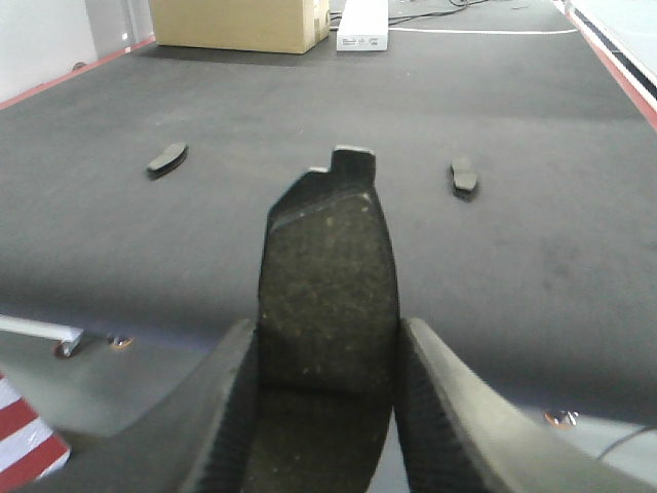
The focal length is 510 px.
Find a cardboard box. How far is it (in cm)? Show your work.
Location: (283, 26)
Endpoints: (154, 26), (329, 26)
Size in the image = 329 - 154 = 175 px
True size ≈ 50.3 cm
Distance = focal length · true size / size in the image = 510 · 50.3 / 175 = 146.6 cm
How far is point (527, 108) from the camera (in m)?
0.993
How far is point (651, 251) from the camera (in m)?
0.581
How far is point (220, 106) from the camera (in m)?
1.045
